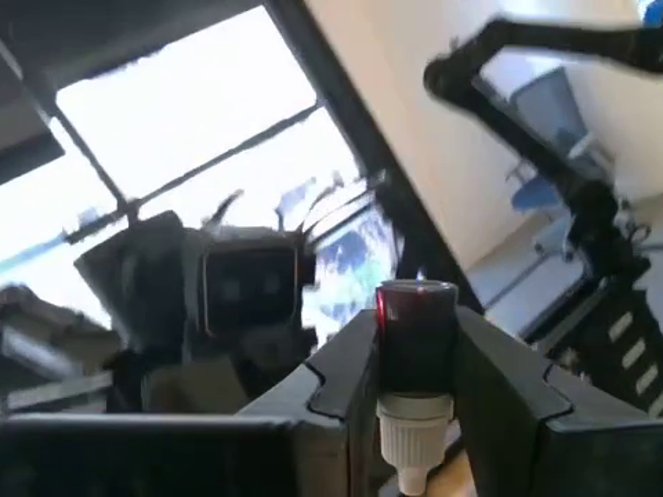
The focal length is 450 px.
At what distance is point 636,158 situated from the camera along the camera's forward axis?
2527mm

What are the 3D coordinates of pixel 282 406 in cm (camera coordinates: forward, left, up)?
(6.3, 0.7, -2.2)

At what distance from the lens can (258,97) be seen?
113.86 inches

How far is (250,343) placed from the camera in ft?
0.648

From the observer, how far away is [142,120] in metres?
2.828

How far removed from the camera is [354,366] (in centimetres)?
7.4

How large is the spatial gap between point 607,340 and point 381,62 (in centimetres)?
257.9

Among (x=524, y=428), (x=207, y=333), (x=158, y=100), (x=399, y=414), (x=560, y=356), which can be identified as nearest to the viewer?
(x=524, y=428)

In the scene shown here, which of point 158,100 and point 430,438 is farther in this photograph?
point 158,100

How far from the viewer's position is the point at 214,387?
17.7cm

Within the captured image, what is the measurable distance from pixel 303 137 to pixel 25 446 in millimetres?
3013

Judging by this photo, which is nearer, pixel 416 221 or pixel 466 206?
pixel 416 221

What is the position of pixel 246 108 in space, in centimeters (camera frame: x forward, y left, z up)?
(288.9, 52.7, 88.4)

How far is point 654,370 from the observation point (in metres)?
0.542

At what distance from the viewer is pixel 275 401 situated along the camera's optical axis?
0.064 metres

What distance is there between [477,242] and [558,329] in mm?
2559

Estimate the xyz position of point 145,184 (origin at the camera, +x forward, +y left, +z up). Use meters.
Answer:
(2.868, 1.132, 0.394)

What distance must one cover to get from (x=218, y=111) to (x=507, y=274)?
2.068m

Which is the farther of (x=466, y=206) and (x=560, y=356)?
(x=466, y=206)

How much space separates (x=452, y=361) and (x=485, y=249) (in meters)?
3.097

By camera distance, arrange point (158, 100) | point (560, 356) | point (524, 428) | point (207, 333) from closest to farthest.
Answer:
point (524, 428) → point (207, 333) → point (560, 356) → point (158, 100)

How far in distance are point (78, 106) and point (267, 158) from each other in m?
1.054

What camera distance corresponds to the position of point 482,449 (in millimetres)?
81
